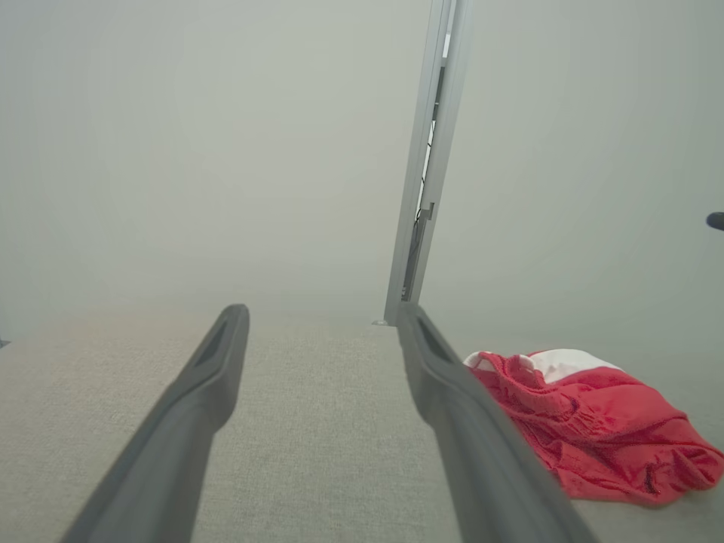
Who's closer to the camera, the garment @ column 592, row 430 or the surface at column 145, row 118?
a: the surface at column 145, row 118
b: the garment @ column 592, row 430
b
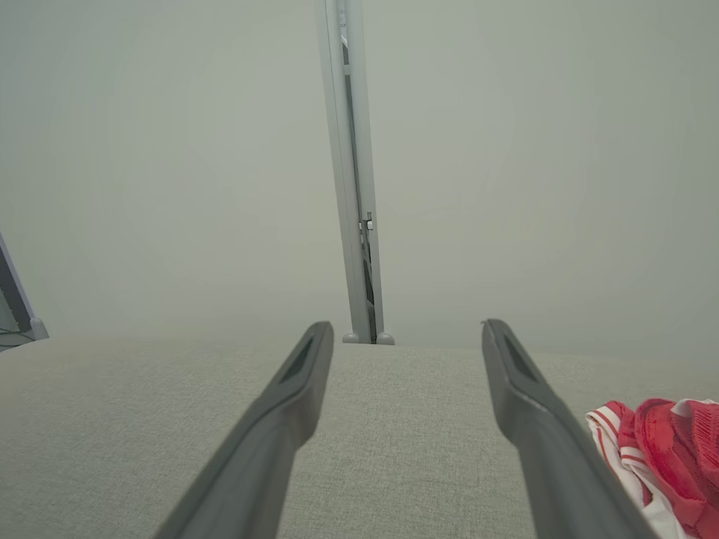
Who's closer to the camera, the surface at column 611, row 321 or the surface at column 244, row 179?
a: the surface at column 244, row 179
b: the surface at column 611, row 321
b
